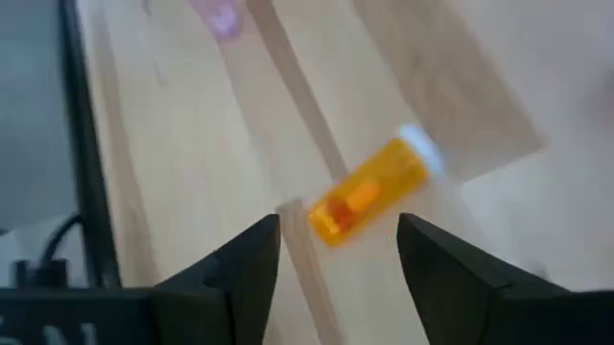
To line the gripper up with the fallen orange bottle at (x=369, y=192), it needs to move 1.7 cm to the right.
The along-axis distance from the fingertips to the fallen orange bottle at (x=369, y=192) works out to 3.8 cm.
